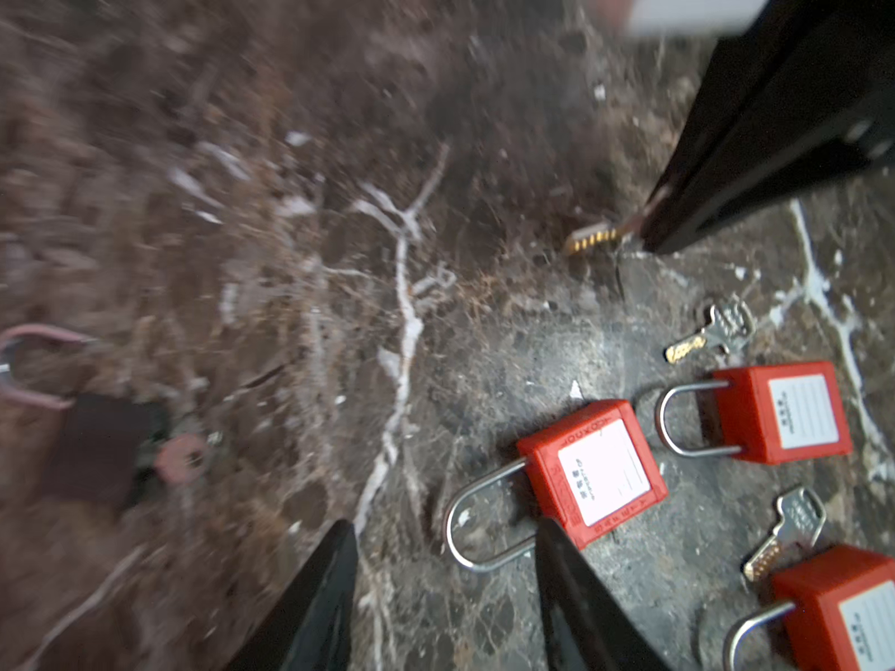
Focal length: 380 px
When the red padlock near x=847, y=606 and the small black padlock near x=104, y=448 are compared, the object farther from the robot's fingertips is the red padlock.
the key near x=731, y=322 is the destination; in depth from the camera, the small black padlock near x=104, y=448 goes farther
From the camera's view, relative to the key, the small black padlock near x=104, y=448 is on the left.
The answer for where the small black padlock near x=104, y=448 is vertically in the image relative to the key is down.
